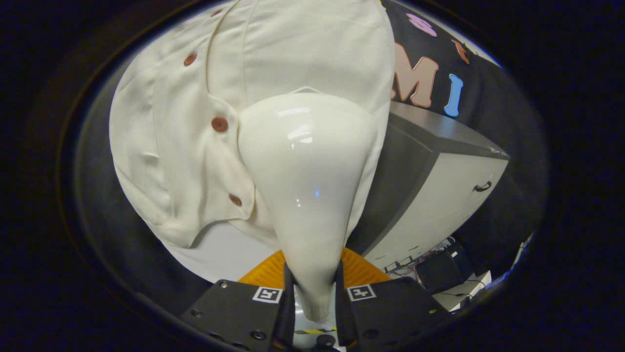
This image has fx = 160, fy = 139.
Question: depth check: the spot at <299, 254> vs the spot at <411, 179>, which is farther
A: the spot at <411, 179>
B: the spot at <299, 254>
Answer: A

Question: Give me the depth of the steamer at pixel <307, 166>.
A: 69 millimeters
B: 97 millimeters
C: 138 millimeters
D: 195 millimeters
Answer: B

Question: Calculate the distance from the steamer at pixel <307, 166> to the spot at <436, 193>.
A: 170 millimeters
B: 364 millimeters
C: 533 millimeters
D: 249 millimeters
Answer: A

